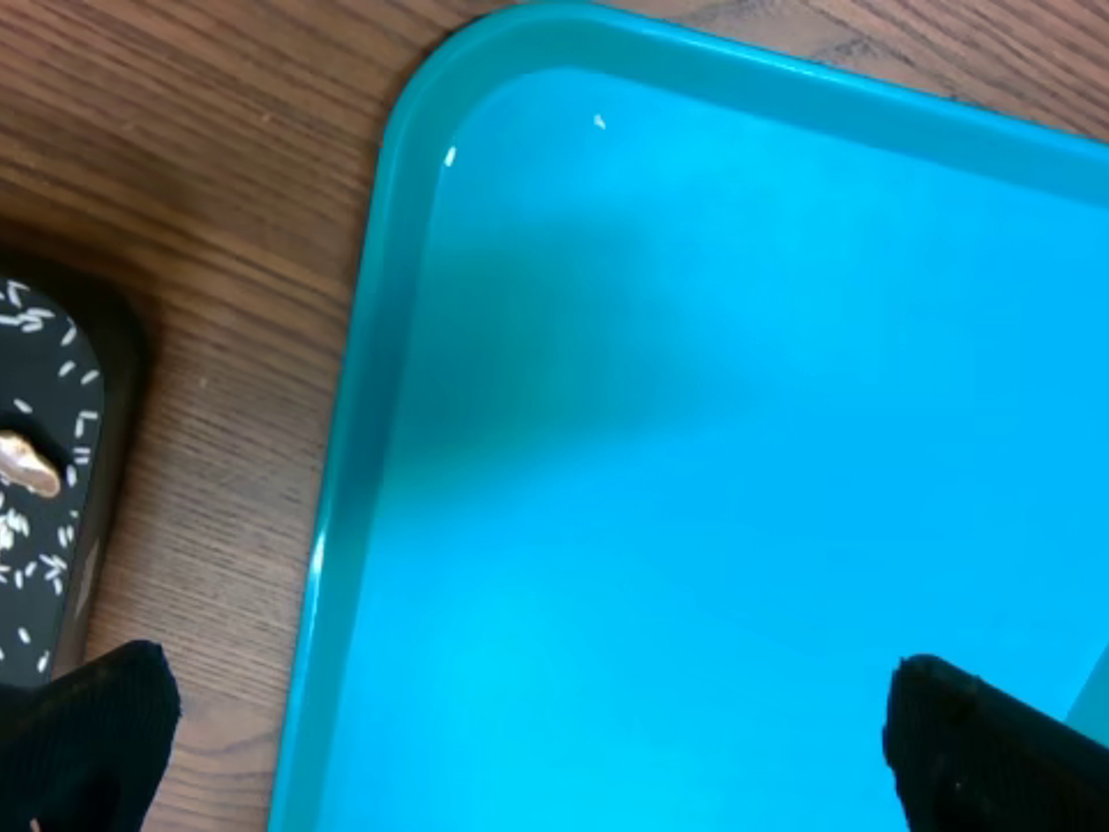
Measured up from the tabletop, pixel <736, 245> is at 0.0 inches.
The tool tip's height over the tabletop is 5.7 inches.
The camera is 8.8 inches above the tabletop.
